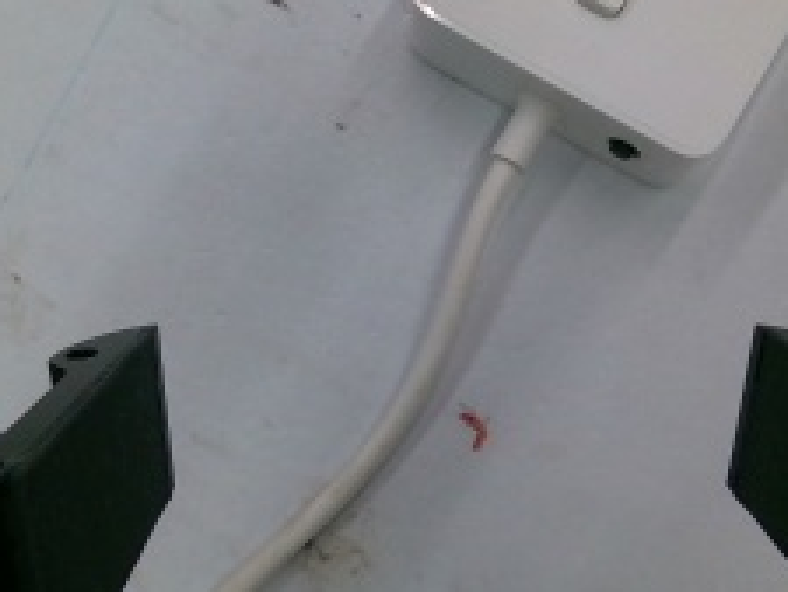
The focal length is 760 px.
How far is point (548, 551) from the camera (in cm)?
20.8
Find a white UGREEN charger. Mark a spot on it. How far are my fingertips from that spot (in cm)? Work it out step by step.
Where the fingertips would meet: pixel (454, 404), depth ≈ 11.2 cm
White UGREEN charger: pixel (628, 29), depth ≈ 18.2 cm
Ahead = object depth - fingertip depth = 18.2 - 11.2 = 7.0 cm
Right of the fingertips ≈ 4.9 cm
Down from the fingertips ≈ -8.6 cm
Distance = √(ahead² + right² + down²) = √(7.0² + 4.9² + (-8.6)²) = 12.1 cm
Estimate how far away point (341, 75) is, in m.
0.215
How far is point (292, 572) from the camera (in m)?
0.213
